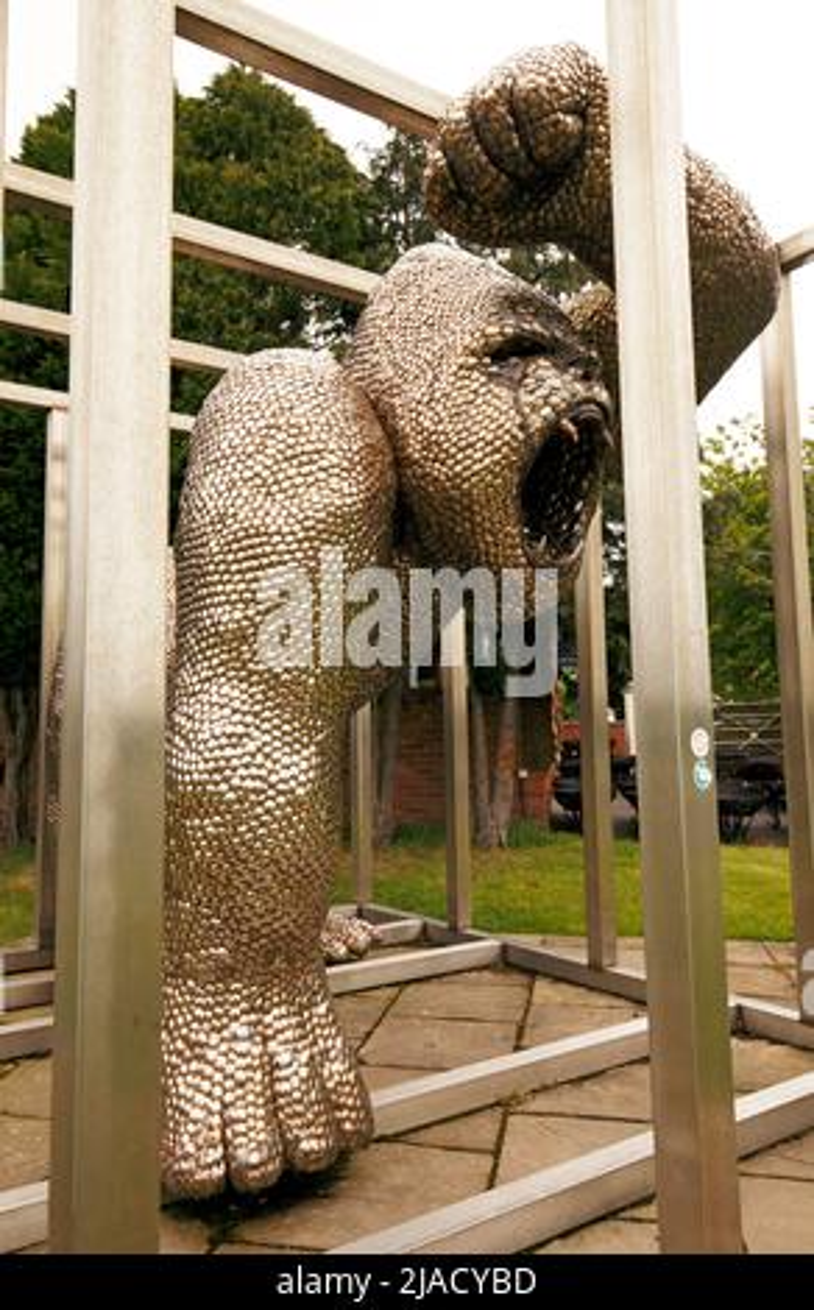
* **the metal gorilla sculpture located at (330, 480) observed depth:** 164.3 in.
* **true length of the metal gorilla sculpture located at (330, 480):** 142.6 in.
